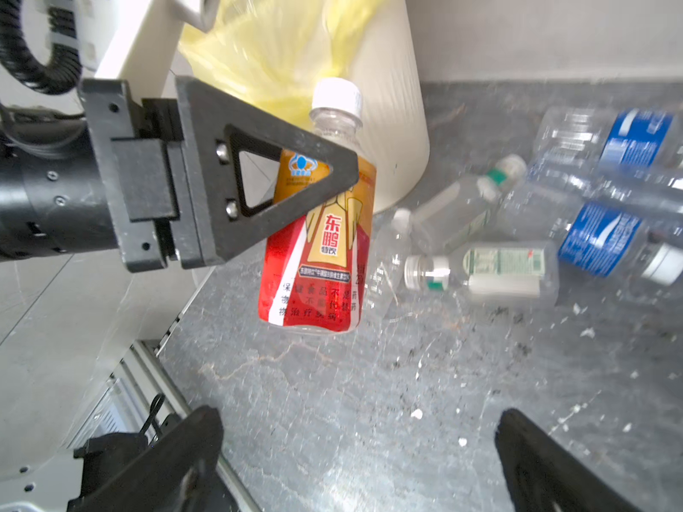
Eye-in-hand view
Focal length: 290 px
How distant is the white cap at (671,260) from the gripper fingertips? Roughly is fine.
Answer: 33 cm from the fingertips.
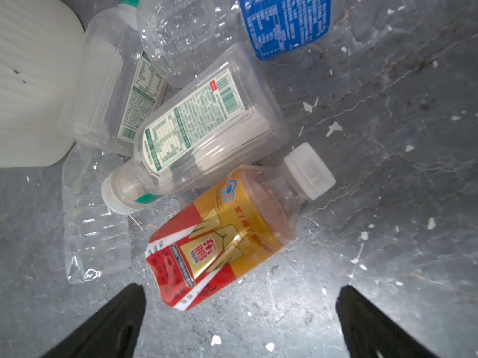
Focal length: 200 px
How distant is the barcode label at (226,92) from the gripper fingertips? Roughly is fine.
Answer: 10 cm from the fingertips.
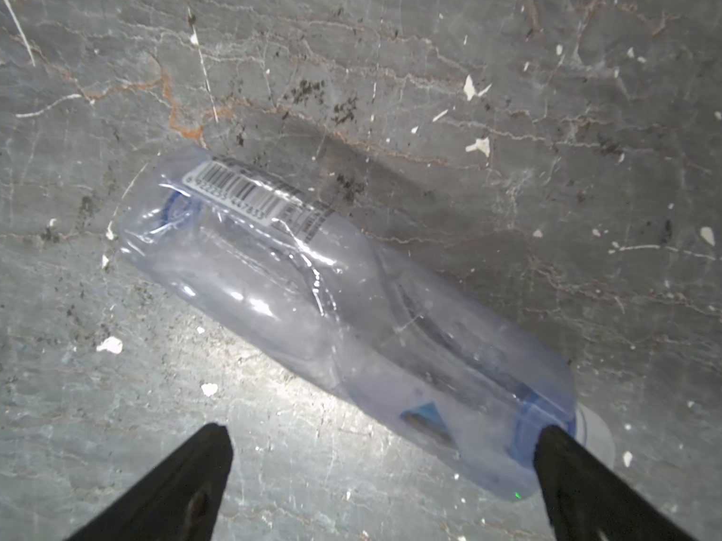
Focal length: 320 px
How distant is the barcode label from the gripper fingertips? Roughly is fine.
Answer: 8 cm from the fingertips.
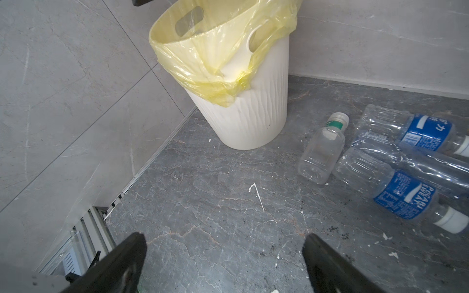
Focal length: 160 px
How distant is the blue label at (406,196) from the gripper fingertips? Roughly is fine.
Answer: 32 cm from the fingertips.
